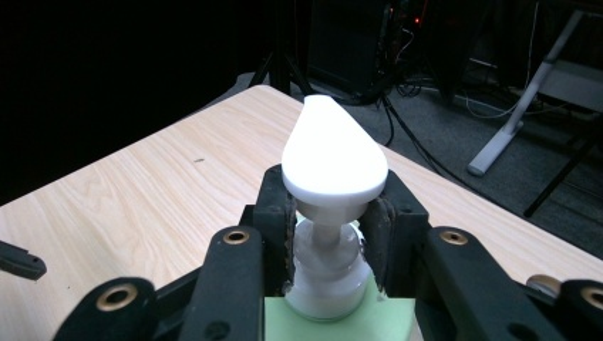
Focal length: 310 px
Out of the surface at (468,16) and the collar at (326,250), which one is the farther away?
the surface at (468,16)
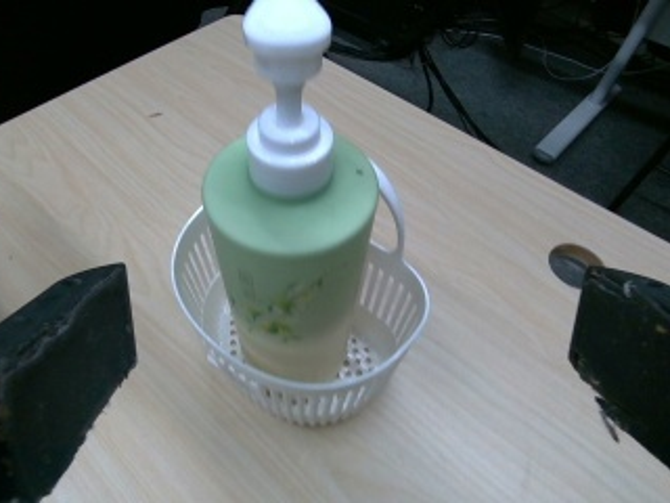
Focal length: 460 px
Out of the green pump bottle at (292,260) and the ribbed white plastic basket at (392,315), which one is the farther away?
the ribbed white plastic basket
